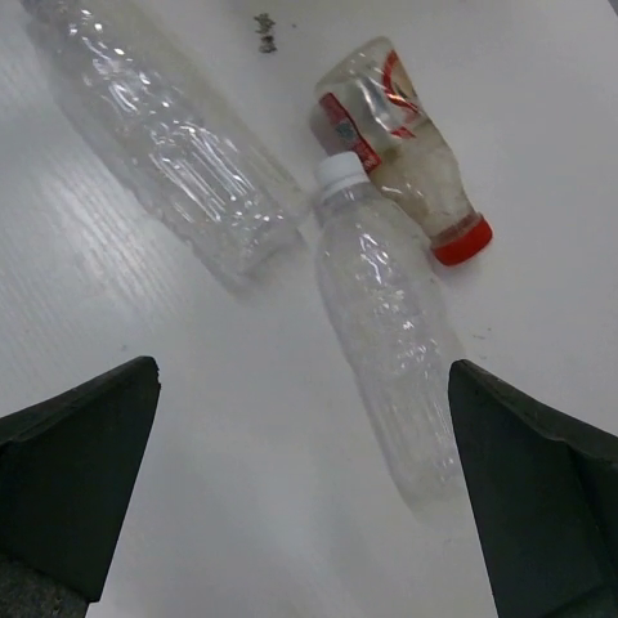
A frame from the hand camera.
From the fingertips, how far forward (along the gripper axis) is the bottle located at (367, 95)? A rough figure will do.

21 cm

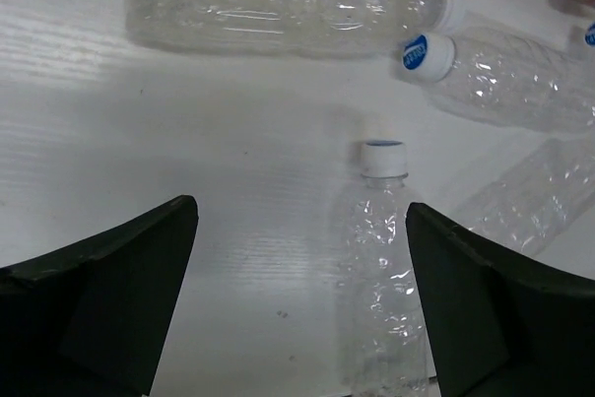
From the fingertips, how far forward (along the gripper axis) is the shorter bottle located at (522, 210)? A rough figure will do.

13 cm

